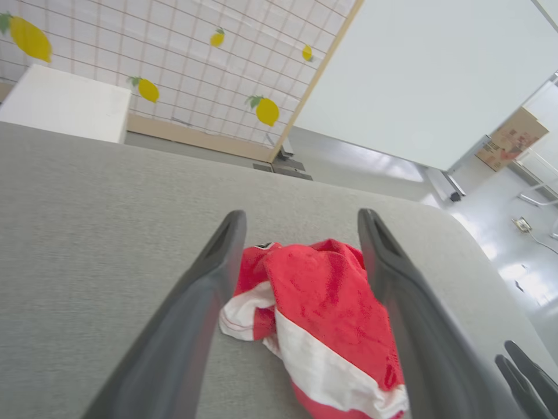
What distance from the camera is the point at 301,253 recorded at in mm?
259

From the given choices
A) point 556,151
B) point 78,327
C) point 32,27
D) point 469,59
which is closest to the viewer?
point 78,327

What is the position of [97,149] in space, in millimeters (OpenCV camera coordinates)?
(-211, -70, 333)

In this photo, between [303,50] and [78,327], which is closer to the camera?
[78,327]

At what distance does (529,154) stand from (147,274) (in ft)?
11.444

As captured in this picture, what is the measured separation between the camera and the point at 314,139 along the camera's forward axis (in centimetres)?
132.8

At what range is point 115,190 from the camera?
0.992 ft

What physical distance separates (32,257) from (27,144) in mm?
145

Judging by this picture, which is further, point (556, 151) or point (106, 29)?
point (556, 151)

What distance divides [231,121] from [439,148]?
1161 millimetres

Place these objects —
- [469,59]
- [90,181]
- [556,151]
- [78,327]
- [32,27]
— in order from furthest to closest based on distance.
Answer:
[556,151]
[469,59]
[32,27]
[90,181]
[78,327]

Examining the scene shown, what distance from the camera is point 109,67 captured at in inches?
27.50

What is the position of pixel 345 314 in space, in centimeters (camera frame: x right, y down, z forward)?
(5.6, 8.8, 23.8)

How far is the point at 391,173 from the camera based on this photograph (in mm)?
1485

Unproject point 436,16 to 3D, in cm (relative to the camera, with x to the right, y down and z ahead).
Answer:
(54.6, -67.1, 91.6)

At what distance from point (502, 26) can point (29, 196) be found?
4.801ft

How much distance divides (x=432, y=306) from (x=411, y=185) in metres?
1.588

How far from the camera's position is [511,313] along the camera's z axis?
494mm

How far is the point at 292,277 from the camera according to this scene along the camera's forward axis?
243mm

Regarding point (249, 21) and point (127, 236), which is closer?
point (127, 236)

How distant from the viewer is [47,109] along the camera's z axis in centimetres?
60.3

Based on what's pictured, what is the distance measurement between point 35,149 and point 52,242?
124 mm

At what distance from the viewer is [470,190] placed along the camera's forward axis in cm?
185.7
